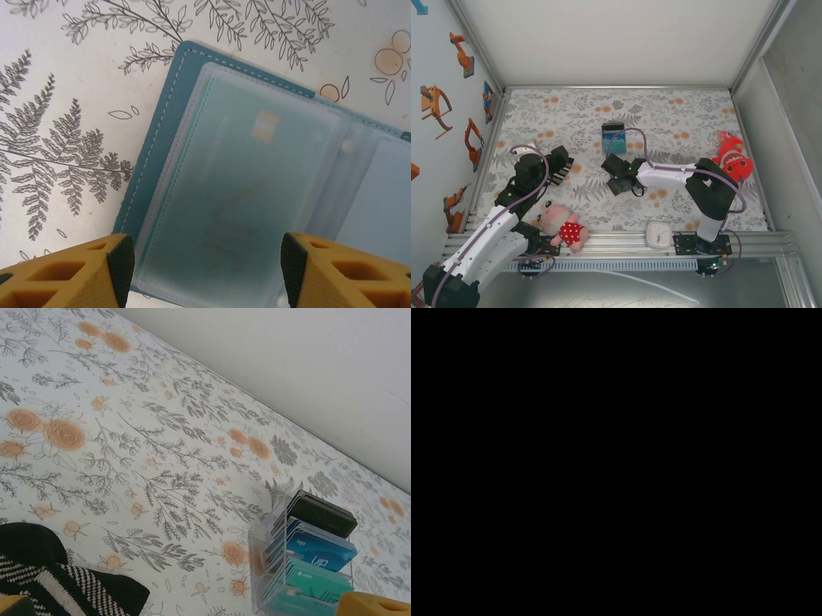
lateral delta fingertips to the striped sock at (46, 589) Left by 9.7 centimeters.
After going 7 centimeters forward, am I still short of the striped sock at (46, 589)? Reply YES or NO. YES.
